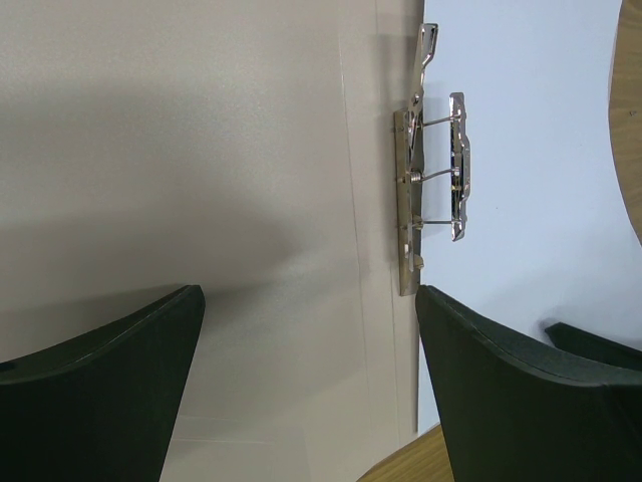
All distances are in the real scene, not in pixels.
* **the spot at x=604, y=433–the spot at x=41, y=311 distance:** 14.8 centimetres.
* **depth to the spot at x=604, y=433:** 5.4 centimetres.
* **more distant of the spot at x=41, y=311 / the spot at x=265, y=27:** The spot at x=265, y=27.
* **lens-to-spot at x=1, y=314 distance:** 11.9 centimetres.
* **the spot at x=473, y=81 / the spot at x=265, y=27 distance:** 12.5 centimetres.
